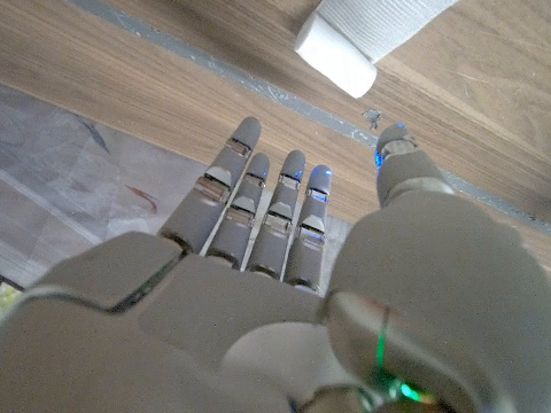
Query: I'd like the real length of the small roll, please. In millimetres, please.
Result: about 54 millimeters
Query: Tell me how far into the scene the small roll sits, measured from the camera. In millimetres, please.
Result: about 158 millimeters
